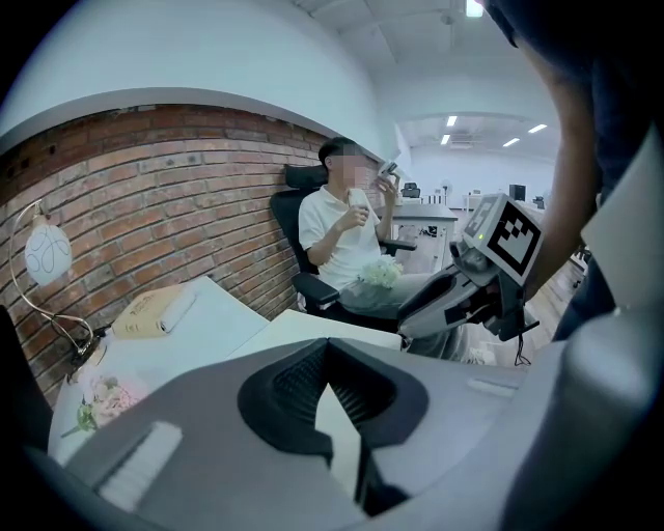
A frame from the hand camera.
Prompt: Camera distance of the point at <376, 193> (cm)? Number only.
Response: 219.0

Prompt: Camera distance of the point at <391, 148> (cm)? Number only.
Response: 203.0

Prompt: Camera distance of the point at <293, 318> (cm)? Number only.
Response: 27.0

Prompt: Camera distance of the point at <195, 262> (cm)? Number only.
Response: 49.8

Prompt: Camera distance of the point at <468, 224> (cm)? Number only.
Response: 15.3

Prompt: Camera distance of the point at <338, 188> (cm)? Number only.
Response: 74.2

